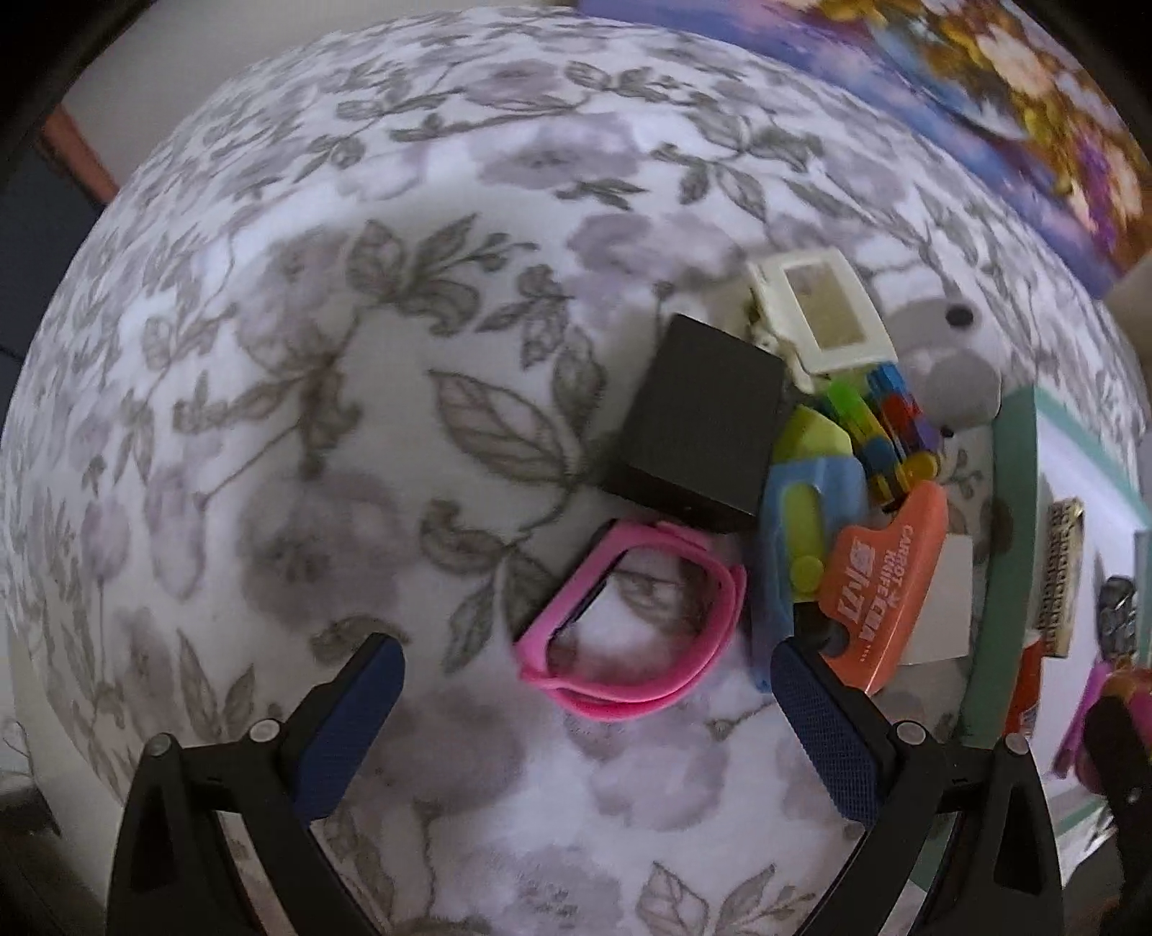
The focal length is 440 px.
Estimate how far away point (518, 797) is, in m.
0.117
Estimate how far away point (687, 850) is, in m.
0.115
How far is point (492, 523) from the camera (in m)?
0.130
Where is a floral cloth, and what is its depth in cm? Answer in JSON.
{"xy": [325, 388], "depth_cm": 13.5}
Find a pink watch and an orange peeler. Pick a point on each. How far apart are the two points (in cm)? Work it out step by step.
Pink watch: at (594, 700), depth ≈ 11.4 cm
Orange peeler: at (878, 577), depth ≈ 9.4 cm
Gap in the image plane ≈ 8.0 cm
Depth gap = 11.4 - 9.4 = 2.0 cm
Straight-line distance = sqrt(gap in the image plane^2 + depth gap^2) = sqrt(8.0^2 + 2.0^2) = 8.2 cm
